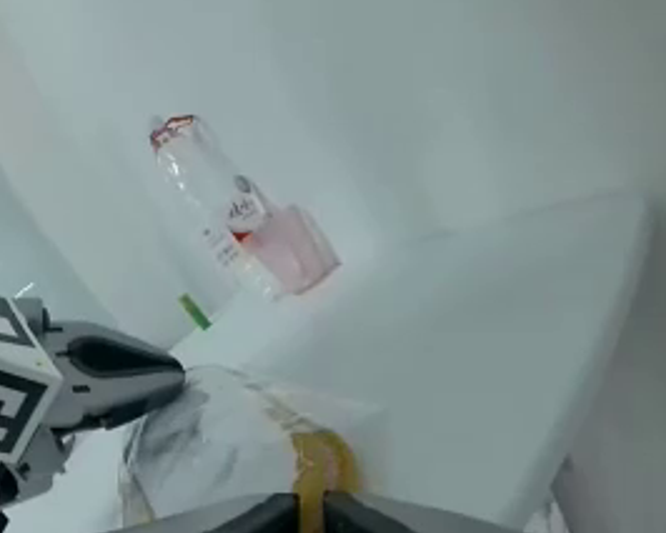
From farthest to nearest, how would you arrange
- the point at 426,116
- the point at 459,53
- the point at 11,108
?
1. the point at 11,108
2. the point at 426,116
3. the point at 459,53

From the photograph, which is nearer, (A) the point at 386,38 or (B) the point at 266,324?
(A) the point at 386,38

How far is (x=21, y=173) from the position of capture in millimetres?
1251

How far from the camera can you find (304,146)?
38.2 cm

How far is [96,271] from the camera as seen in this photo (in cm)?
134.9

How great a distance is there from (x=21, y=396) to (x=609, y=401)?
0.351 m

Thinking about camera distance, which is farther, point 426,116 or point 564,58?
point 426,116

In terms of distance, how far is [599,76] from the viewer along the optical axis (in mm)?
174

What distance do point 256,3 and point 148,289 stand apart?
1.336 metres

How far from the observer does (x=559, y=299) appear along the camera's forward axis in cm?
16.6

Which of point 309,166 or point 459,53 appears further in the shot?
point 309,166

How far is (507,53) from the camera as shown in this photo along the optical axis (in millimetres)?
202

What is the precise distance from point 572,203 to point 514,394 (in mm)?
154

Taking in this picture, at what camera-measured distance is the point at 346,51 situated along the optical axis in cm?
27.5

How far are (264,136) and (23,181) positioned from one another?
4.779 feet

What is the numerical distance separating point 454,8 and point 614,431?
0.929 ft

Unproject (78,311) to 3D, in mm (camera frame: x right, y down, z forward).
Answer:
(-1027, 166, 1332)

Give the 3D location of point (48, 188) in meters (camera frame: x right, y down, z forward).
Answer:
(-1.131, -0.339, 1.286)

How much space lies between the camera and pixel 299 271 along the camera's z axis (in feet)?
1.515

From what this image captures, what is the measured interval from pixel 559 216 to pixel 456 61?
0.387 ft

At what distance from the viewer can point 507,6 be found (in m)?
0.184

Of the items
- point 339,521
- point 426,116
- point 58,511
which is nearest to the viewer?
point 339,521

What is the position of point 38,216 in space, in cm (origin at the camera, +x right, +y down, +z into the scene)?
(-117.9, -22.9, 128.0)
